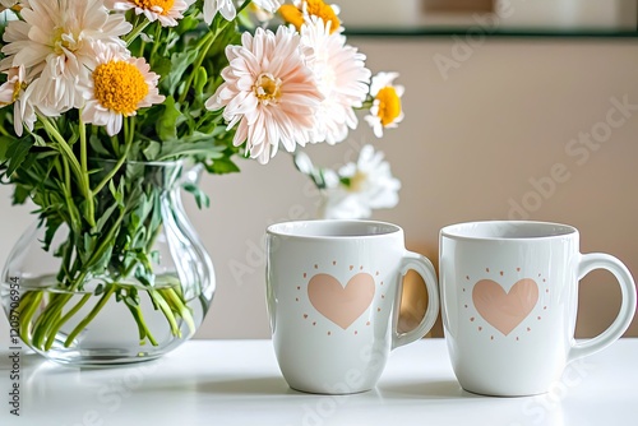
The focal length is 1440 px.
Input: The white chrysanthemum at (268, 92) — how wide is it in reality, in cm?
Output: 7.9 cm
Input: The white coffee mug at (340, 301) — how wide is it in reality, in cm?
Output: 10.7 cm
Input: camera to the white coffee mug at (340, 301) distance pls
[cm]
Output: 87.6 cm
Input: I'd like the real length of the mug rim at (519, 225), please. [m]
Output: 0.088 m
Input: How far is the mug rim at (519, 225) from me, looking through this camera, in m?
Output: 0.926 m
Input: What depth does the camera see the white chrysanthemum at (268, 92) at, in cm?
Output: 88.4 cm
